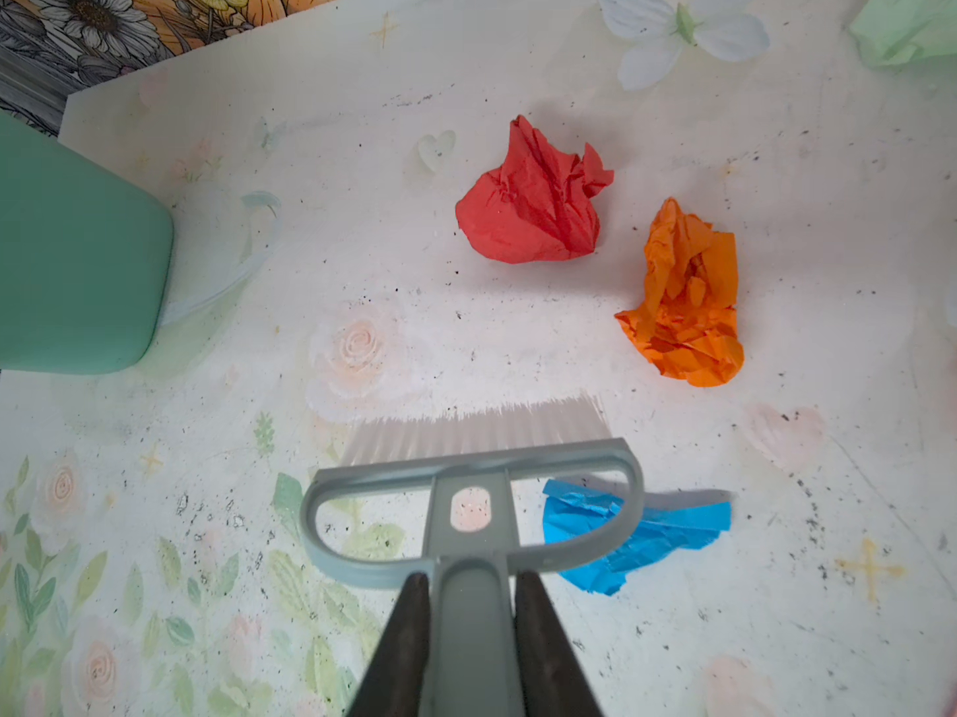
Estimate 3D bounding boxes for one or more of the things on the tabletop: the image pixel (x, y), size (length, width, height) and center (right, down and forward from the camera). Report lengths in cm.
1. orange crumpled paper: [685, 323]; [8.2, 6.1, 5.8]; [11.6, -3.2, 23.6] cm
2. red crumpled paper: [536, 206]; [7.6, 7.2, 5.4]; [3.7, -8.5, 27.8] cm

